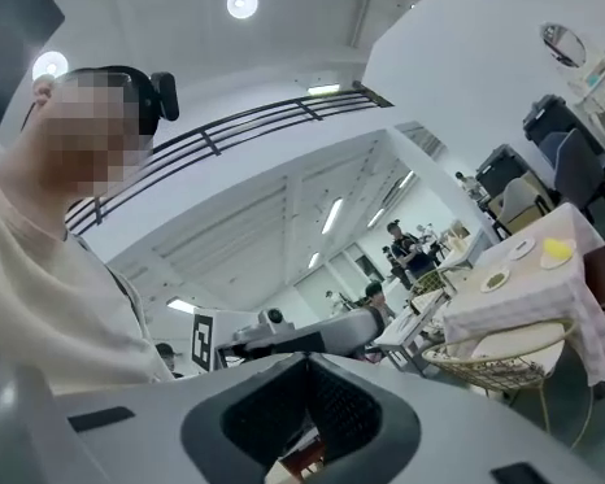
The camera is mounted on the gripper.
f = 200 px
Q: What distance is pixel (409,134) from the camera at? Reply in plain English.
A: Pixel (409,134) has a depth from the camera of 350.5 centimeters.
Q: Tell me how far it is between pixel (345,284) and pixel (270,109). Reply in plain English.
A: Taking depth into account, pixel (345,284) and pixel (270,109) are 456.3 centimeters apart.
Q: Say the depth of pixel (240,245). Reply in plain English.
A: Measured from the camera, pixel (240,245) is 307.1 centimeters away.
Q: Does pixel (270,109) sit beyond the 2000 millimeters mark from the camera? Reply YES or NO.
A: YES
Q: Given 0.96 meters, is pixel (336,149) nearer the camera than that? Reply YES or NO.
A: NO
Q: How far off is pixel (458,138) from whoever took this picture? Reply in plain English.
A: Seen from the camera, pixel (458,138) lies at a depth of 231.4 centimeters.
